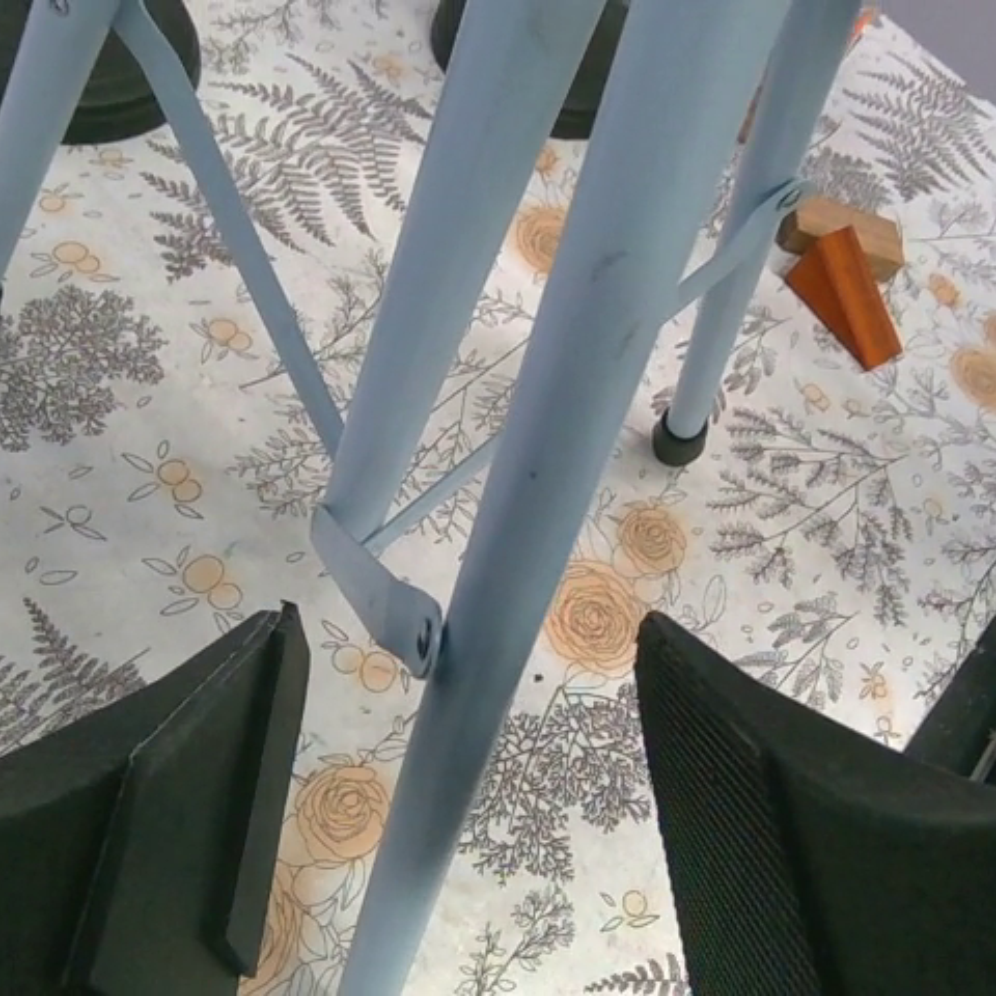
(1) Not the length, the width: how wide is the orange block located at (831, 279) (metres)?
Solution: 0.030 metres
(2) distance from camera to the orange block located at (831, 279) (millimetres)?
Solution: 406 millimetres
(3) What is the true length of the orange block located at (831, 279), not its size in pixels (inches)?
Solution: 2.5 inches
